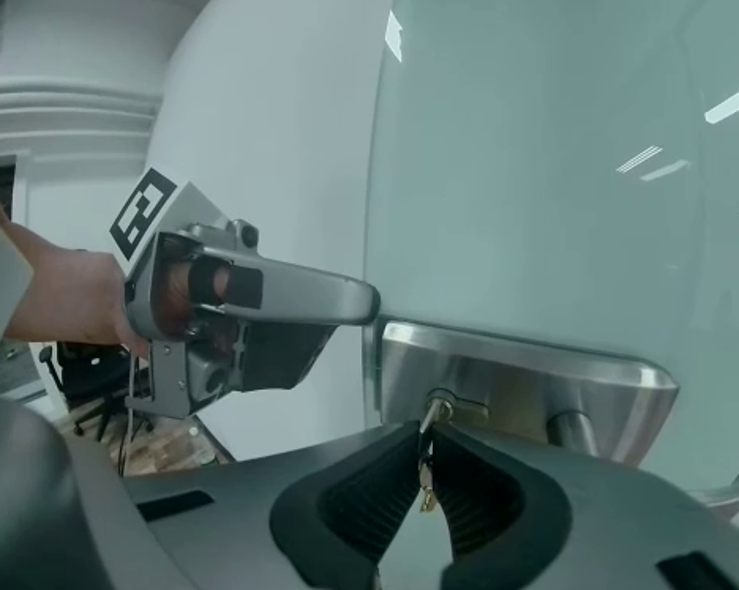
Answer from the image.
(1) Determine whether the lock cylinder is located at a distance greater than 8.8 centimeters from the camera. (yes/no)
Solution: Yes
